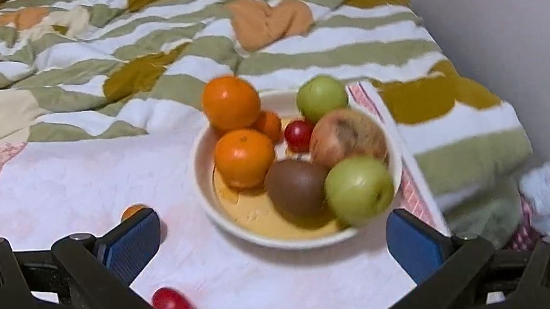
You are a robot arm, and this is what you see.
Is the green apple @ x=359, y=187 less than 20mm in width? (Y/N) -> N.
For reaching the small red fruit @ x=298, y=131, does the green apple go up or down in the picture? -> Up.
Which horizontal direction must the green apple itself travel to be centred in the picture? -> Left.
